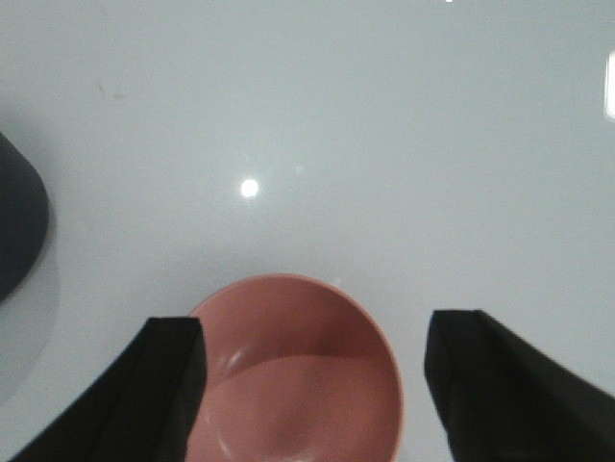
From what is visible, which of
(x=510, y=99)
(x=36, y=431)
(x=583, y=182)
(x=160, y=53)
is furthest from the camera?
(x=160, y=53)

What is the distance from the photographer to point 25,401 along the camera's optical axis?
30.0 centimetres

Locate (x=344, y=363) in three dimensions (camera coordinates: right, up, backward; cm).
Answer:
(2.1, -8.9, -29.5)

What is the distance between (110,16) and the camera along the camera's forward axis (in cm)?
45.3

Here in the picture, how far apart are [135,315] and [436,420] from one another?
20.9 centimetres

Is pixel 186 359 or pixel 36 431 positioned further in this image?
pixel 36 431

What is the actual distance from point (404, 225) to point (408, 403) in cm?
12.4

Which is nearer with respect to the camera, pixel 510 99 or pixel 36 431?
pixel 36 431

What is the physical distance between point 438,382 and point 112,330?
27.4 centimetres

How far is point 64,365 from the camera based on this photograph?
30.9cm

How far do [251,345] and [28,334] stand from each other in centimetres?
15.2

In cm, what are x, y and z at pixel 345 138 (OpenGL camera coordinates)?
(2.8, 6.8, -38.8)

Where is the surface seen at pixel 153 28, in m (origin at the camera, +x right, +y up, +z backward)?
(-0.148, 0.181, -0.446)

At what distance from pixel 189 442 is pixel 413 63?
13.64 inches

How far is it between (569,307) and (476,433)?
28.7 centimetres

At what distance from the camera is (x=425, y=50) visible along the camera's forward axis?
1.403 feet

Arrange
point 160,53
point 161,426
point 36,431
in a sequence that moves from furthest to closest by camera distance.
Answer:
1. point 160,53
2. point 36,431
3. point 161,426

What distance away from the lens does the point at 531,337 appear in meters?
0.314

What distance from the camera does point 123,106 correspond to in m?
0.406

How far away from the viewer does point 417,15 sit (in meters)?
0.446

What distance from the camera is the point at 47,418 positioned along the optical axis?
0.295 m

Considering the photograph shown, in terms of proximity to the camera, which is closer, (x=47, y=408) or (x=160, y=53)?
(x=47, y=408)

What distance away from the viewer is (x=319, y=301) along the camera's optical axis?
29.0cm
